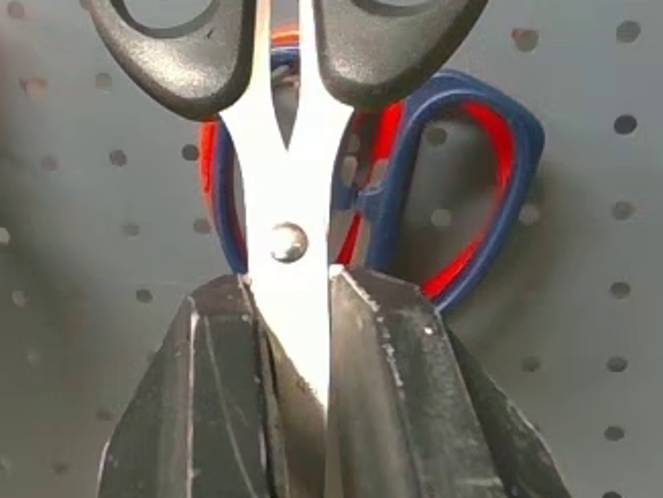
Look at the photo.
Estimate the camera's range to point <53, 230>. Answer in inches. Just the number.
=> 10
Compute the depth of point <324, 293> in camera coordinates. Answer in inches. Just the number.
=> 4
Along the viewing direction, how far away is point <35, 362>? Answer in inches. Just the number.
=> 11
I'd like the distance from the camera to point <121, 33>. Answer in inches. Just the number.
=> 4
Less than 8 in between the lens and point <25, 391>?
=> No
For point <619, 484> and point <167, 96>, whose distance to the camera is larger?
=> point <619, 484>
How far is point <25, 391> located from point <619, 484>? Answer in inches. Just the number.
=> 8
